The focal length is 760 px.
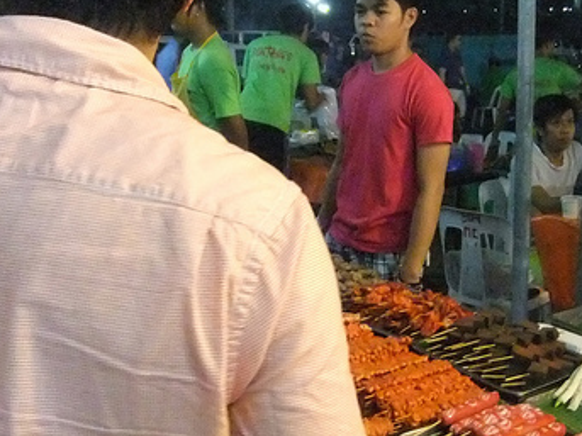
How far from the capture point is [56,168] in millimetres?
1048

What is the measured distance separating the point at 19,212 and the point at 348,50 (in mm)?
15966

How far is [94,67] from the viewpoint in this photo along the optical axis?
1.12 m

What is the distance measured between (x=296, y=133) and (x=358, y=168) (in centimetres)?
519

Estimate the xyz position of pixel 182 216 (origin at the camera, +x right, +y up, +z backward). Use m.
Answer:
(-0.14, 0.00, -1.03)

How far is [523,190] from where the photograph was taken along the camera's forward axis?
13.7 ft

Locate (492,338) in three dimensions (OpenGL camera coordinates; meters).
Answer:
(0.88, -0.53, -3.27)

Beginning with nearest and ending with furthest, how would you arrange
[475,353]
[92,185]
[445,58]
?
1. [92,185]
2. [475,353]
3. [445,58]

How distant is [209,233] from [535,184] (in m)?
5.54

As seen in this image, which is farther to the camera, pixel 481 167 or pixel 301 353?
pixel 481 167

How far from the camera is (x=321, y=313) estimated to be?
3.61 ft

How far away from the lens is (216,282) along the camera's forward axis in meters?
1.04

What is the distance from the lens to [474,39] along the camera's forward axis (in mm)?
14608

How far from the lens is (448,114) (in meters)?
4.16

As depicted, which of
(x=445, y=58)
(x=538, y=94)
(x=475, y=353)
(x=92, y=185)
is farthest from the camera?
(x=445, y=58)

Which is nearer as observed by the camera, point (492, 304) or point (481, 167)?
point (492, 304)

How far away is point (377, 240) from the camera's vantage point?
14.4ft

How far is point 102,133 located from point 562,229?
5158 mm

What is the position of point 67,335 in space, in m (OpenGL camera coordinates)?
(-0.30, -0.16, -1.07)

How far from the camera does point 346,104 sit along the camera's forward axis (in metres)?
4.55

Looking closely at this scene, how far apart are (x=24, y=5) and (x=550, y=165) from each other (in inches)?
224

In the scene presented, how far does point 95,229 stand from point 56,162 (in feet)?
0.34

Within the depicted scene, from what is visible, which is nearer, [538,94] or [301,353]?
[301,353]
